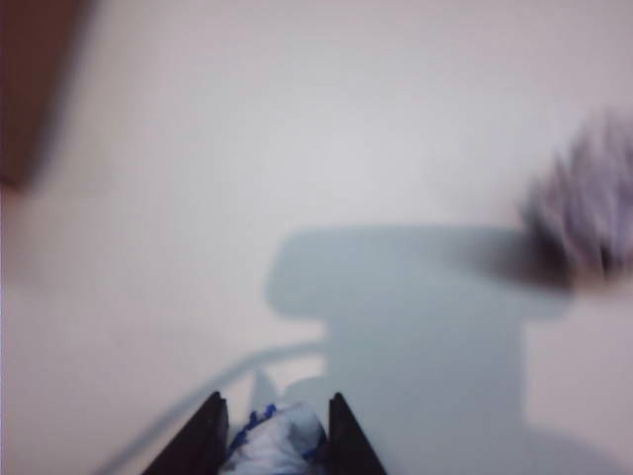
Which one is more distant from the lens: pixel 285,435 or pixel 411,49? pixel 411,49
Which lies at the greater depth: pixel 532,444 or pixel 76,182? pixel 76,182
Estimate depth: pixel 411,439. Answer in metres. 0.119 meters
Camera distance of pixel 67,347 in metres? 0.132 meters
